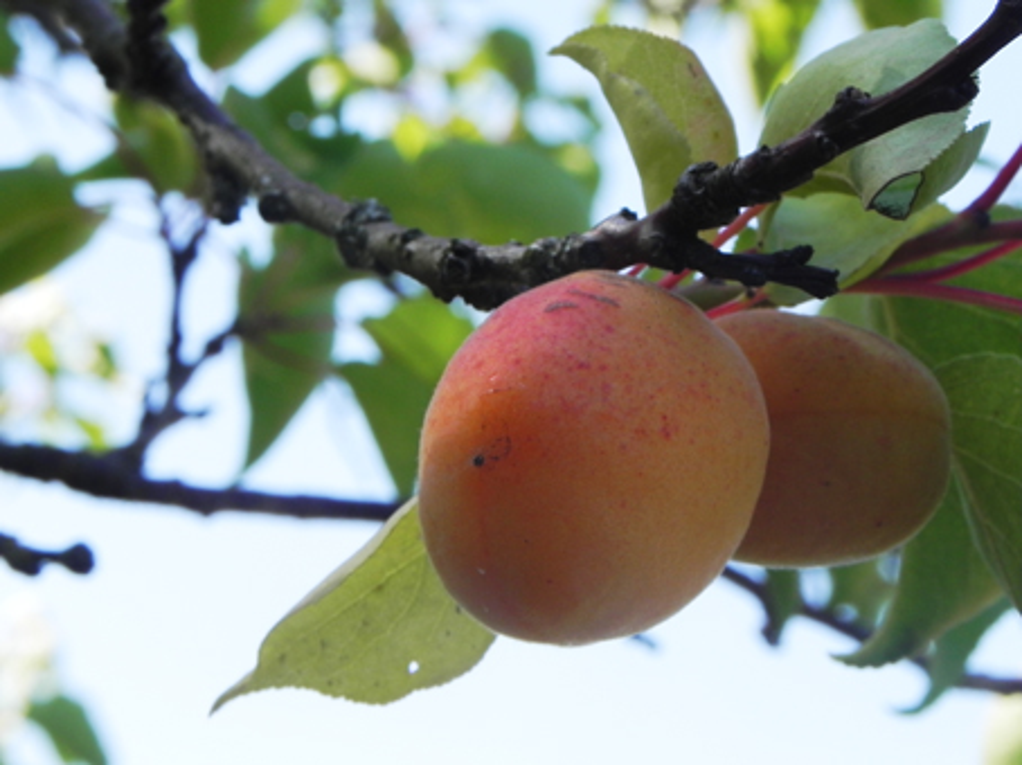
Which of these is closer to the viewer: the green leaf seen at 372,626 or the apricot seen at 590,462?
The apricot.
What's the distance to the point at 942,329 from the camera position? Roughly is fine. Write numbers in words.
Two hundred sixty-four millimetres.
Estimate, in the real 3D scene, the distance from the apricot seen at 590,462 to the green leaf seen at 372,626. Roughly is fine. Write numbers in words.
Sixty-one millimetres.
